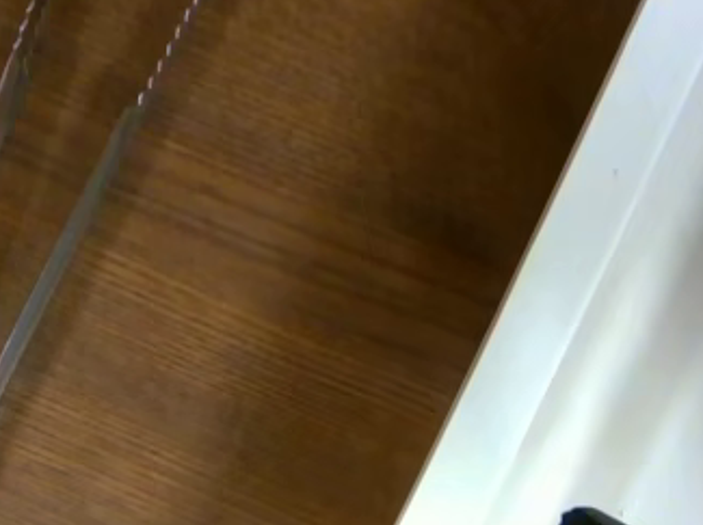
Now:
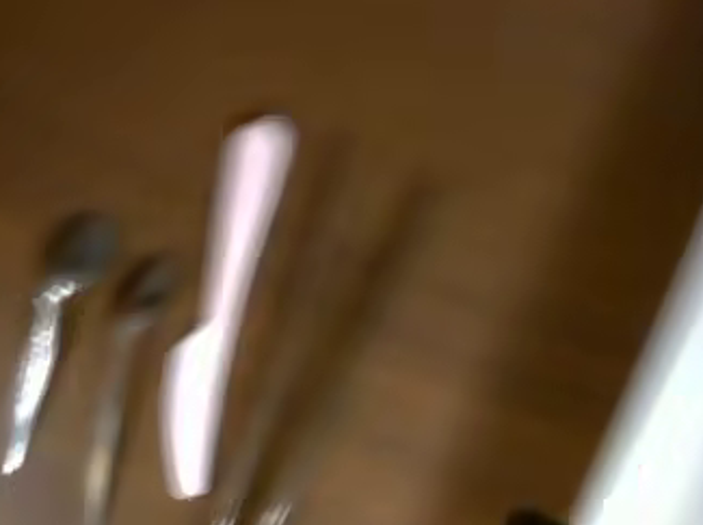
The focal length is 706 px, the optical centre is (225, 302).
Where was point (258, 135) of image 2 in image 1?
out of view
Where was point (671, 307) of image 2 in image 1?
[562, 185]
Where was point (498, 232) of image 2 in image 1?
[308, 52]
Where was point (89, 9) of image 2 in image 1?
out of view
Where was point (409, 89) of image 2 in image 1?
out of view
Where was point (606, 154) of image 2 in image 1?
out of view
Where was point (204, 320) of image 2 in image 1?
out of view
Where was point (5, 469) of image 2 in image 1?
out of view
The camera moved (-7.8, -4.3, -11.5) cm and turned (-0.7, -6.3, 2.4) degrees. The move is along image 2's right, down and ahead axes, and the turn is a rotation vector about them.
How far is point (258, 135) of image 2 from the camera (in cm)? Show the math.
Same point in image 1: out of view, so can't triangulate
Estimated depth ≈ 30.9 cm
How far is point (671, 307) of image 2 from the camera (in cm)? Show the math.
Same point in image 1: (562, 185)
Lens distortion: small
Without the rotation = (562, 185) rotated by (0.7, 6.3, -2.4) degrees = (658, 152)
Disparity in y = 152 - 307 = -155 px
Pixels from centre = 152 - 302 = -150 px
Depth = (focal length × move down - pixels from centre × move ahead) / disparity = (706 × (-4.3) - (-150) × (-11.5)) / (-155) = (-3035.8 - 1725) / (-155) = -4760.8 / (-155) = 30.7 cm
